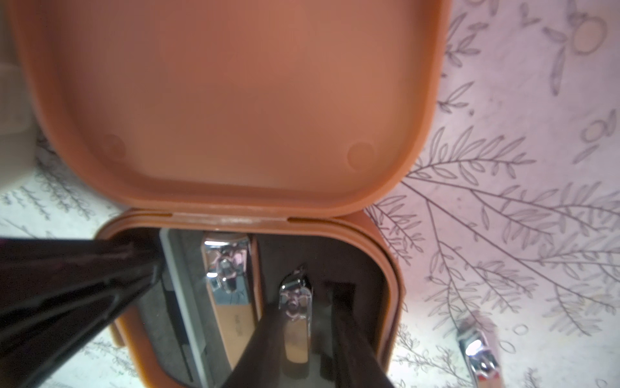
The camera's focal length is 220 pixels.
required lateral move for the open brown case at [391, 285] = right
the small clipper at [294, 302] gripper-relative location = left by 5 millimeters, up by 14 millimeters, back by 5 millimeters
